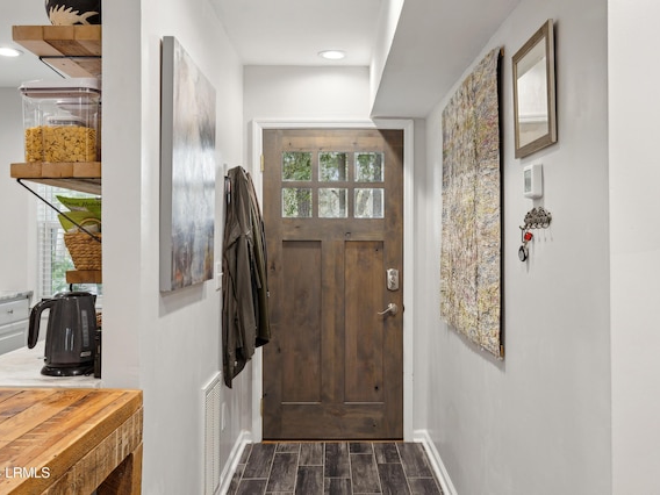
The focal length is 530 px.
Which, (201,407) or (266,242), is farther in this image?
(266,242)

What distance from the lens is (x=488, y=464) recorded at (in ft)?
6.92

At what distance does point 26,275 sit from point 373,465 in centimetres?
309

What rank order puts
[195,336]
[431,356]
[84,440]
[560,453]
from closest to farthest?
[84,440] < [560,453] < [195,336] < [431,356]

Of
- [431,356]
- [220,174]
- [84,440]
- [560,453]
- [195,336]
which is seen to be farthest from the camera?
[431,356]

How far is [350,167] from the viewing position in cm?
356

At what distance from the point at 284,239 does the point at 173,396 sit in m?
1.74

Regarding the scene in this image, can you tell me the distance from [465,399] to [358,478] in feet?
2.96

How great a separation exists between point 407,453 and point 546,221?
7.52 ft

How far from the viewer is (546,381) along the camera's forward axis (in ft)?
5.02

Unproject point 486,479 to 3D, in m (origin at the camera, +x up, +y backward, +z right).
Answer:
(-0.94, -2.14, 0.64)

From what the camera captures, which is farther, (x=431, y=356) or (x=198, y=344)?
(x=431, y=356)

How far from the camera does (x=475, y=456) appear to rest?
7.53ft

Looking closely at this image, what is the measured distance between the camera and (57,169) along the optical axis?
1498mm

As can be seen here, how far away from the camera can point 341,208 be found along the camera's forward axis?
140 inches

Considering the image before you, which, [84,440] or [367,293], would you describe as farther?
[367,293]

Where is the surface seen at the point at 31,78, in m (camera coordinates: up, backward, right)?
(1.28, -3.99, -2.26)

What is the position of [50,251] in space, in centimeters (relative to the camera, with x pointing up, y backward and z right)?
(-3, -429, -228)

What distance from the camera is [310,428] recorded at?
3.56 m

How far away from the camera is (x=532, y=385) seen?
1.64 m

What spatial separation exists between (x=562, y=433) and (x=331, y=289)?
88.5 inches

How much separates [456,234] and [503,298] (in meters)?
0.68

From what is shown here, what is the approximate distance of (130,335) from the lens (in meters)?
1.54
